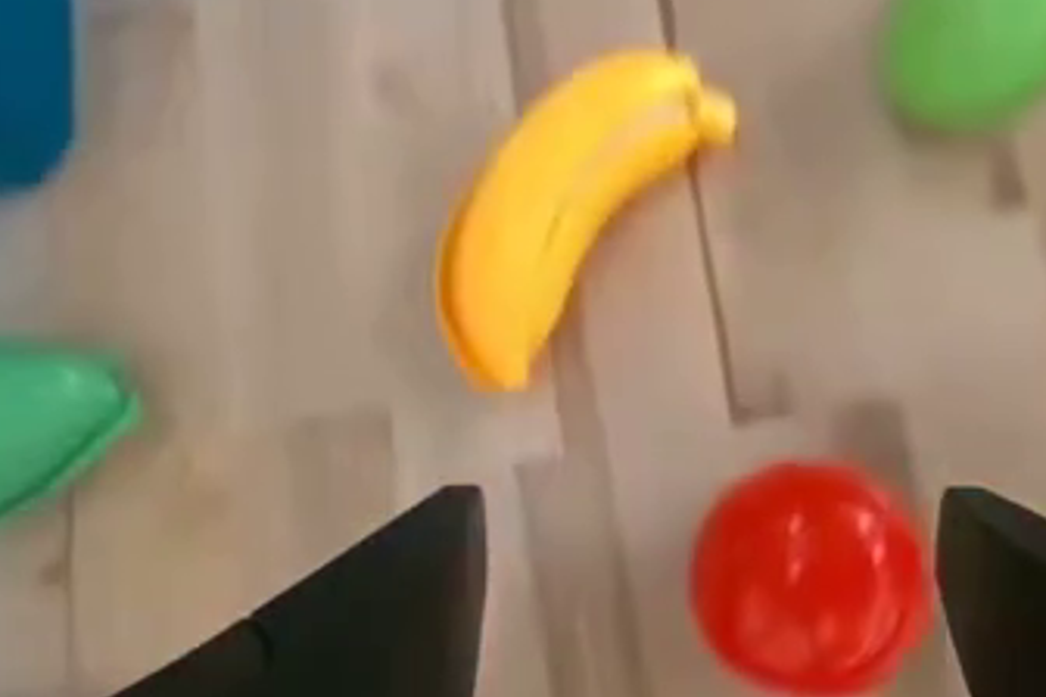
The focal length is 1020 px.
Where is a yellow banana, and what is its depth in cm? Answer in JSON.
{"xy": [630, 113], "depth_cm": 24.6}
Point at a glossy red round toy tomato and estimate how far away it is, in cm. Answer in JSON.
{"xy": [810, 598], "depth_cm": 22.9}
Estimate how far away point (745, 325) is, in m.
0.27
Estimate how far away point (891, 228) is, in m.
0.27
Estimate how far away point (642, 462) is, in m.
0.28
